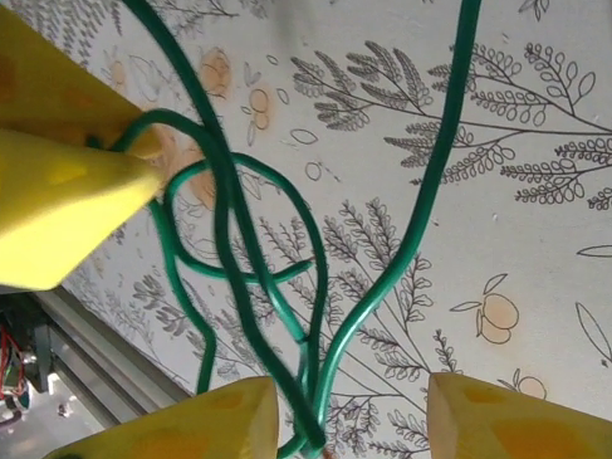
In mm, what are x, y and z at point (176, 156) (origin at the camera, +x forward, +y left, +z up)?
(207, 53, 30)

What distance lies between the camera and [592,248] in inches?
3.93

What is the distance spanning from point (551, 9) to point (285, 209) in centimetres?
9.9

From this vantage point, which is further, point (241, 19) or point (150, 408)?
point (150, 408)

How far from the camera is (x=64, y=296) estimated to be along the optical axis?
344 millimetres

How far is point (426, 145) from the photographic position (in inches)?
4.84

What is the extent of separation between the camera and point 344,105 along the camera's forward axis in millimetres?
139

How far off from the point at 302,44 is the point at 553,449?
12.2cm

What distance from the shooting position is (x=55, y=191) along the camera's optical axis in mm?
89

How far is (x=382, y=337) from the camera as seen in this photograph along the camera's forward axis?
14.8 cm

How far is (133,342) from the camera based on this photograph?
278 mm

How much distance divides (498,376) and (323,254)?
0.200ft

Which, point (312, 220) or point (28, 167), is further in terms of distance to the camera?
point (312, 220)

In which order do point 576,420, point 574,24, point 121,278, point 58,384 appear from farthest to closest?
point 58,384 → point 121,278 → point 574,24 → point 576,420

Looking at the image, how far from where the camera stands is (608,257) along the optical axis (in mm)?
98

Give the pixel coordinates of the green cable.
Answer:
(444, 149)

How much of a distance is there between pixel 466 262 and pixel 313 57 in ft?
0.242

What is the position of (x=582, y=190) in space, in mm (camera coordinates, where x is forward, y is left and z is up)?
(99, -59, 8)
